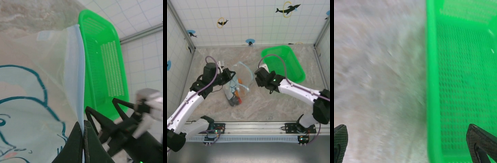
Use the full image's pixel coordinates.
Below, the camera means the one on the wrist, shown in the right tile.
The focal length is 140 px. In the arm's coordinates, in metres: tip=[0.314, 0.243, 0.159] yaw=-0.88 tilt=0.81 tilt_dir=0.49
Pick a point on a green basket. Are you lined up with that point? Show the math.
Green basket: pixel (464, 85)
Spot straight below the gripper: (389, 130)
Gap right in the image ≈ 0.158 m
Gap up in the image ≈ 0.090 m
Image right, in the arm's axes = (cos(yaw), sin(yaw)) = (cos(-0.88), sin(-0.88)) = (0.637, -0.771)
Image up, in the arm's axes = (-sin(yaw), cos(yaw)) = (0.771, 0.637)
Move = gap right × image right + gap up × image up = 0.158 × (0.637, -0.771) + 0.090 × (0.771, 0.637) = (0.170, -0.064) m
New position = tip + move = (0.314, 0.243) + (0.170, -0.064) = (0.484, 0.179) m
Length of the move = √(0.170² + (-0.064)²) = 0.182 m
Lined up (within 0.02 m)? 0.182 ≥ 0.02, so no
